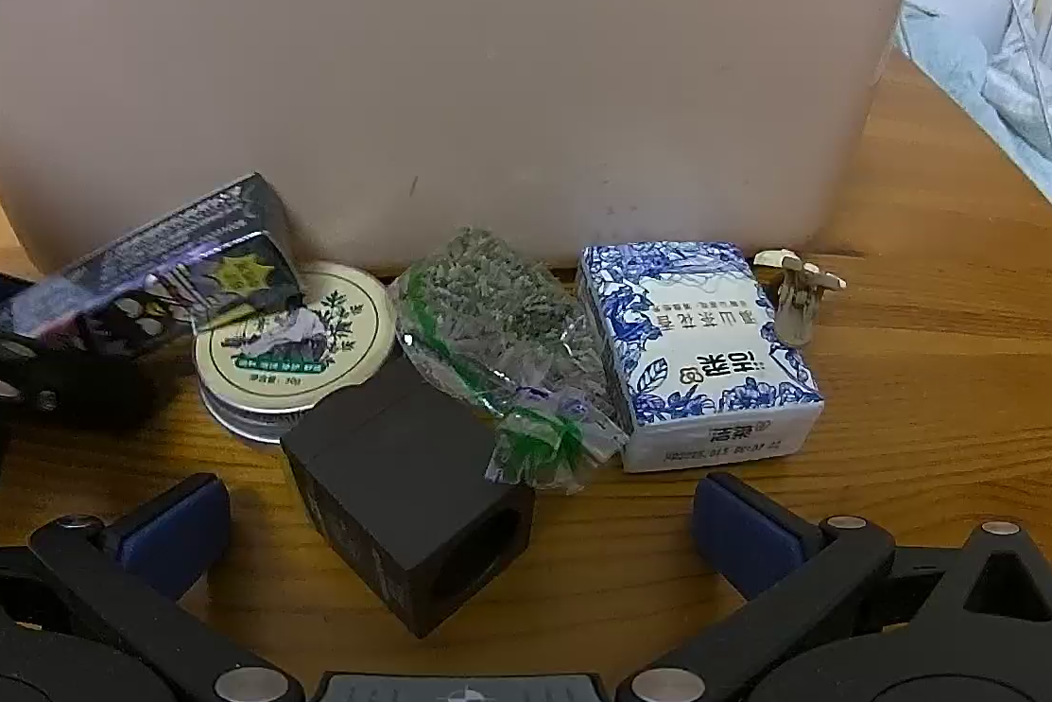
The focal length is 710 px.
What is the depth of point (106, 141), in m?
0.16
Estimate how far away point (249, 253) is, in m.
0.15
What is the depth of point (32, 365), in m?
0.12
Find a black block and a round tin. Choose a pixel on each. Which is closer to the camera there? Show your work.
Black block: at (388, 461), depth ~ 12.7 cm
Round tin: at (268, 367), depth ~ 15.9 cm
Comparison: 12.7 < 15.9
Closer to the camera: black block
